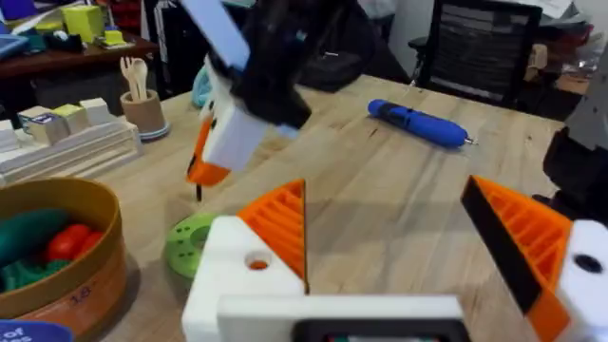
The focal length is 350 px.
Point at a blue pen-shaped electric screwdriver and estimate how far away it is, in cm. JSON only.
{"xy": [433, 128], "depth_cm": 63.6}
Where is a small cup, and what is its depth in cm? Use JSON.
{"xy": [142, 112], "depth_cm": 56.2}
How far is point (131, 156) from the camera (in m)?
0.53
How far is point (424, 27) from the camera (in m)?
2.38
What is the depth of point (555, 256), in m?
0.12
